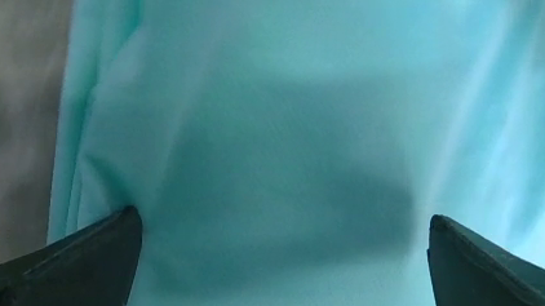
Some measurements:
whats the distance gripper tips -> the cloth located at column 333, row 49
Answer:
58 mm
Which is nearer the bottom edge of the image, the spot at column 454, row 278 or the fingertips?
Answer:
the spot at column 454, row 278
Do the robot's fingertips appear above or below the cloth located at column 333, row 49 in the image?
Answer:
below
